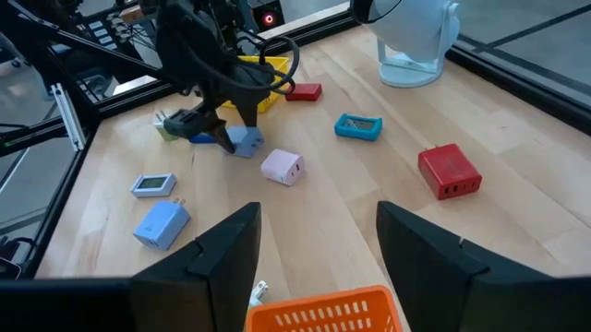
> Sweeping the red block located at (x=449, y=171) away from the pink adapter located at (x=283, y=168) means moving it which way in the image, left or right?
right
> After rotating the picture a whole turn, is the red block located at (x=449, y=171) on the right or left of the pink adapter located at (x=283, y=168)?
right
